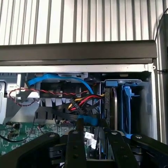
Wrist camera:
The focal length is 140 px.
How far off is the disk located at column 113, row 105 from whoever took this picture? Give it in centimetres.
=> Estimated at 20.2cm.
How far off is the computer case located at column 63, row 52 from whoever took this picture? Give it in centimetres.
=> Estimated at 20.1cm.
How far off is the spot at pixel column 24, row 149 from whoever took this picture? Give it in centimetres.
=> Estimated at 8.3cm.
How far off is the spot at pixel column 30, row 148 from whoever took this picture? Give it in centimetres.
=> Estimated at 8.4cm.
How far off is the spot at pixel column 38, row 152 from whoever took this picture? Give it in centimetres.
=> Estimated at 8.6cm.
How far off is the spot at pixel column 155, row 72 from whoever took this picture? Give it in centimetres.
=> Estimated at 18.3cm.
